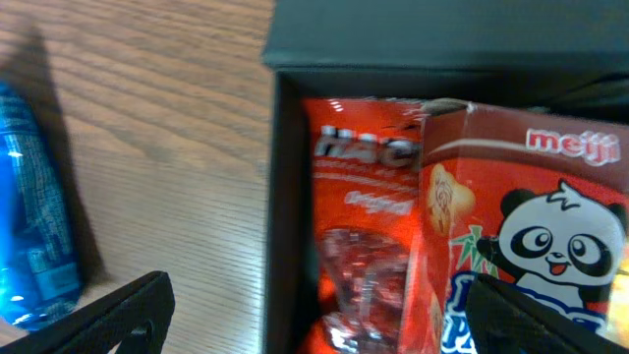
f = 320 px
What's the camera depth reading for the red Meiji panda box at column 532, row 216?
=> around 4.0 in
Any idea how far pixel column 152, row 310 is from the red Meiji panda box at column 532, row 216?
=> around 4.6 in
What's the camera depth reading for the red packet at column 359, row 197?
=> around 6.3 in
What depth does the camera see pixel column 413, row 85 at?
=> around 5.3 in
